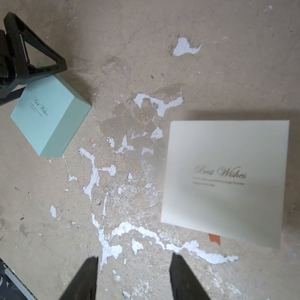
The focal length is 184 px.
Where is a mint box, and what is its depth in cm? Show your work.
Position in the image: (52, 116)
Endpoints: (30, 143), (67, 83)
Size in pixels = sqrt((67 - 30)**2 + (143 - 83)**2) = 70 px
Real size ~ 9.6 cm
Distance = focal length * real size / size in pixels = 184 * 9.6 / 70 = 25.2 cm
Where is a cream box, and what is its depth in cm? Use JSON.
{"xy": [225, 180], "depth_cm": 15.4}
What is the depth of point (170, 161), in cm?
17.5
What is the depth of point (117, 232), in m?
0.23
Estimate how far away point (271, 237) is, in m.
0.14
